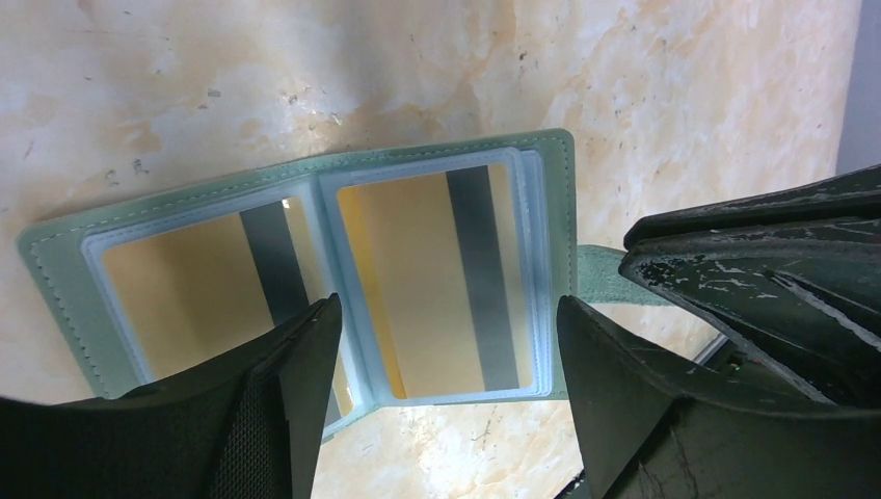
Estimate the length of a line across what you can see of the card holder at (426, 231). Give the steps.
True size ≈ 14.7 cm
Opposite edges: (67, 337), (574, 255)
Size in the image = sqrt((574 - 67)^2 + (337 - 255)^2) = 514 px
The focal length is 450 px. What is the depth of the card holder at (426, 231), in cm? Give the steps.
Distance from the camera = focal length * true size / size in the image = 450 * 14.7 / 514 = 12.9 cm
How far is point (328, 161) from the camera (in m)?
0.148
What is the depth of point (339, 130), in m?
0.150
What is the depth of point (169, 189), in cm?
12.5
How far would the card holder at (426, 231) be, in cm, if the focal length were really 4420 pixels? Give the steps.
Distance from the camera = focal length * true size / size in the image = 4420 * 14.7 / 514 = 126.4 cm
